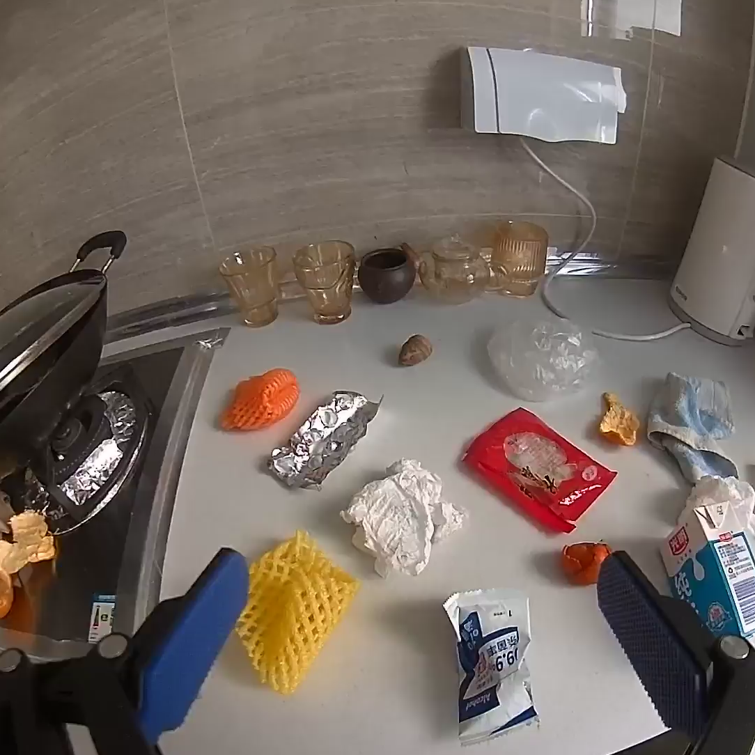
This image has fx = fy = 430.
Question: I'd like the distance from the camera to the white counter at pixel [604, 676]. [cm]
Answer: 25.1 cm

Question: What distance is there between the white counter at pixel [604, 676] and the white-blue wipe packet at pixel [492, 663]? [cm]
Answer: 9.6 cm

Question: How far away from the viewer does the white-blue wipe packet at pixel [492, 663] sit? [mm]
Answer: 230 mm

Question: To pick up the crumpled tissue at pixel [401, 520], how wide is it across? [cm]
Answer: 7.7 cm

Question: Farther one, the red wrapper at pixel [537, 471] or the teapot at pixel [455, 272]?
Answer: the teapot

